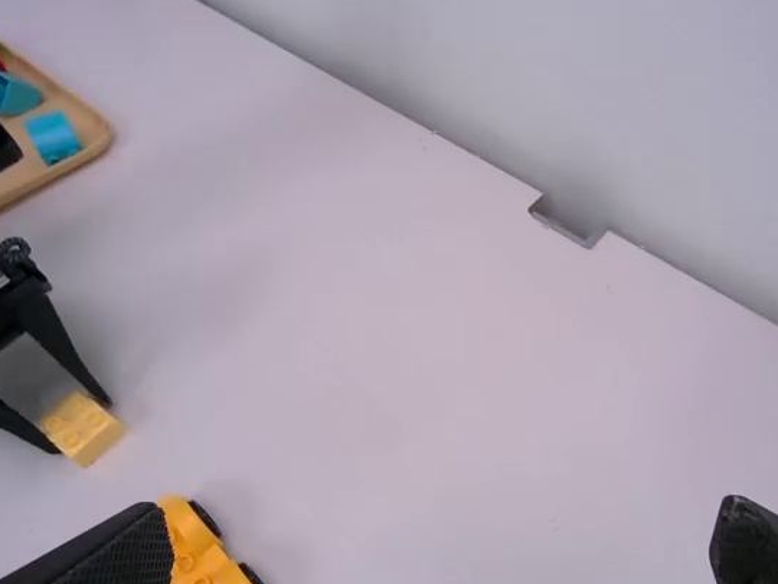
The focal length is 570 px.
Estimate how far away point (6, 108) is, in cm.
51.8
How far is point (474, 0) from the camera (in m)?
0.458
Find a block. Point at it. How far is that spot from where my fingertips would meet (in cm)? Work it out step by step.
Where the fingertips would meet: at (439, 531), depth: about 9.5 cm
Block: at (79, 426), depth: about 34.3 cm
Ahead = object depth - fingertip depth = 34.3 - 9.5 = 24.8 cm
Right of the fingertips: about -21.9 cm
Down from the fingertips: about 2.8 cm
Distance = sqrt(ahead^2 + right^2 + down^2) = sqrt(24.8^2 + (-21.9)^2 + 2.8^2) = 33.2 cm
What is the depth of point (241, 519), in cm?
33.5
